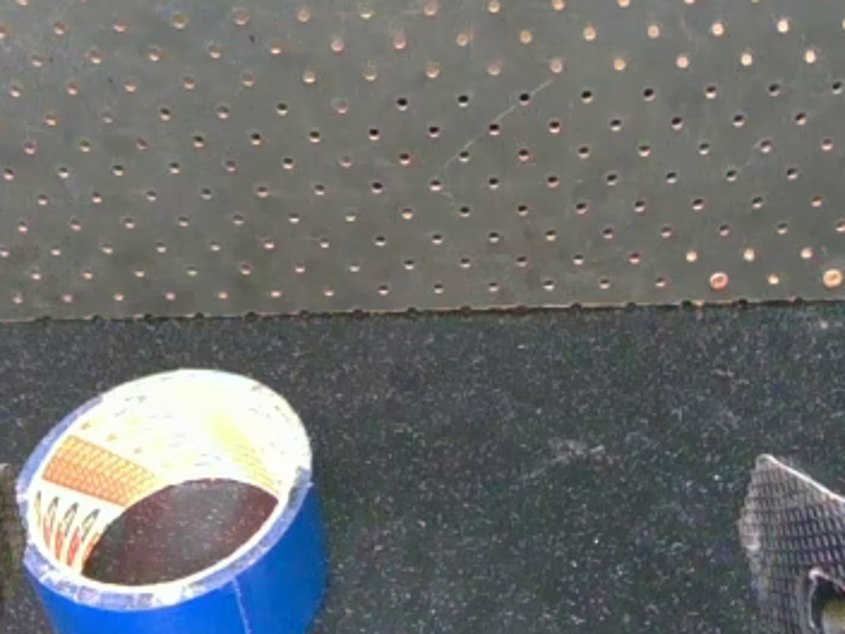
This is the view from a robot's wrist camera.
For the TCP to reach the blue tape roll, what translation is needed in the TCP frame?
left by 41 mm; down by 120 mm; forward by 66 mm
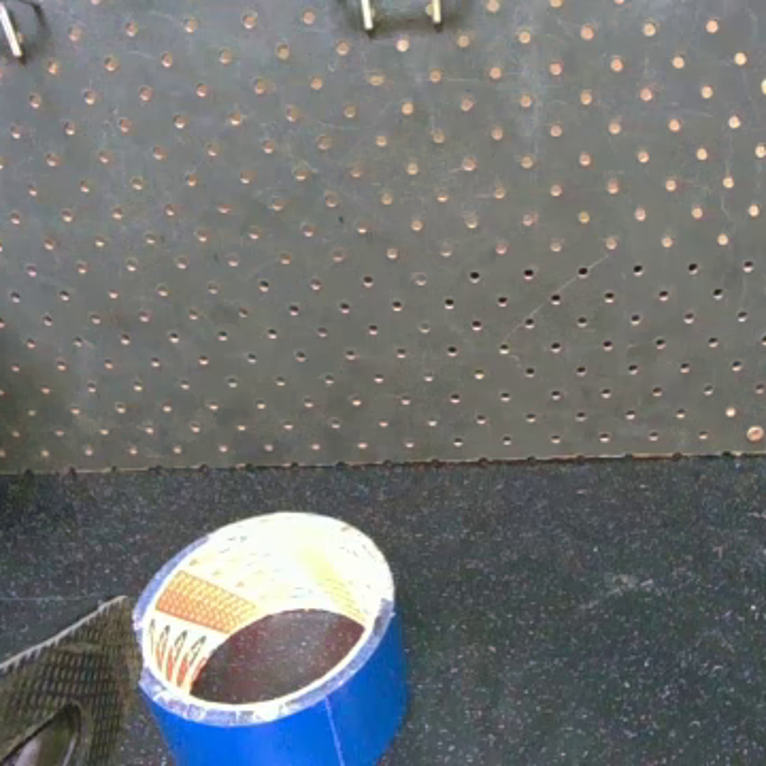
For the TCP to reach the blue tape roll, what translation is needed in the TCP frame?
left by 42 mm; down by 119 mm; forward by 66 mm
